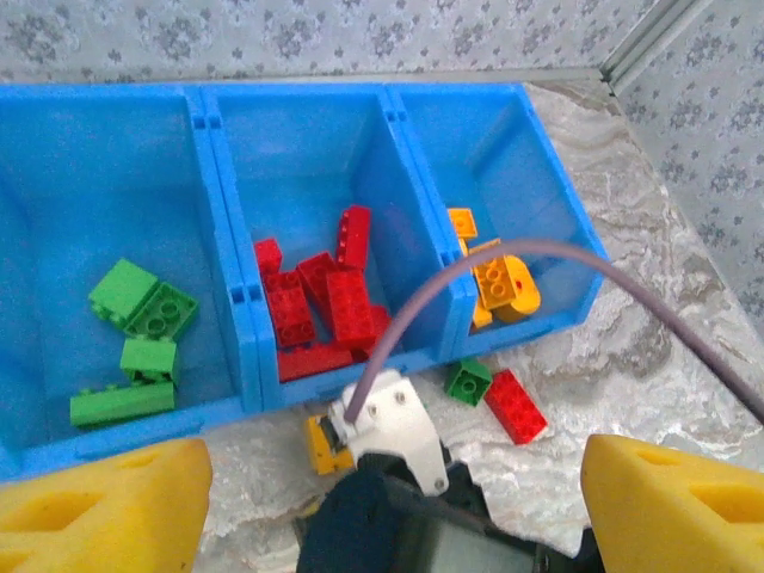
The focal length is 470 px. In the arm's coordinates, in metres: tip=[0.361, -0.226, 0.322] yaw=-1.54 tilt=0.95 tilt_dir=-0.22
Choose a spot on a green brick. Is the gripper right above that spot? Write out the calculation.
Green brick: at (123, 291)
Spot straight below the gripper: (264, 502)
Error right in the picture ~ -0.122 m
Error up in the picture ~ 0.138 m
Picture right, in the arm's axes = (cos(yaw), sin(yaw)) = (cos(-1.54), sin(-1.54)) = (0.031, -1.000)
Picture up, in the arm's axes = (-sin(yaw), cos(yaw)) = (1.000, 0.031)
Move = error right * picture right + error up * picture up = -0.122 * (0.031, -1.000) + 0.138 * (1.000, 0.031) = (0.134, 0.126) m
Target = tip + move = (0.361, -0.226) + (0.134, 0.126) = (0.495, -0.100) m
Length of the move = sqrt(0.134**2 + 0.126**2) = 0.184 m
Lined up (within 0.02 m)? 0.184 >= 0.02, so no
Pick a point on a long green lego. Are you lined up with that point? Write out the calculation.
Long green lego: at (115, 405)
Spot straight below the gripper: (264, 502)
Error right in the picture ~ -0.109 m
Error up in the picture ~ 0.056 m
Picture right, in the arm's axes = (cos(yaw), sin(yaw)) = (cos(-1.54), sin(-1.54)) = (0.031, -1.000)
Picture up, in the arm's axes = (-sin(yaw), cos(yaw)) = (1.000, 0.031)
Move = error right * picture right + error up * picture up = -0.109 * (0.031, -1.000) + 0.056 * (1.000, 0.031) = (0.053, 0.111) m
Target = tip + move = (0.361, -0.226) + (0.053, 0.111) = (0.414, -0.115) m
Length of the move = sqrt(0.053**2 + 0.111**2) = 0.123 m
Lined up (within 0.02 m)? 0.123 >= 0.02, so no
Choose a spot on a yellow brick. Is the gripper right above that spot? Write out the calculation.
Yellow brick: at (468, 229)
Spot straight below the gripper: (264, 502)
Error right in the picture ~ 0.173 m
Error up in the picture ~ 0.258 m
Picture right, in the arm's axes = (cos(yaw), sin(yaw)) = (cos(-1.54), sin(-1.54)) = (0.031, -1.000)
Picture up, in the arm's axes = (-sin(yaw), cos(yaw)) = (1.000, 0.031)
Move = error right * picture right + error up * picture up = 0.173 * (0.031, -1.000) + 0.258 * (1.000, 0.031) = (0.263, -0.165) m
Target = tip + move = (0.361, -0.226) + (0.263, -0.165) = (0.624, -0.391) m
Length of the move = sqrt(0.263**2 + (-0.165)**2) = 0.310 m
Lined up (within 0.02 m)? 0.310 >= 0.02, so no
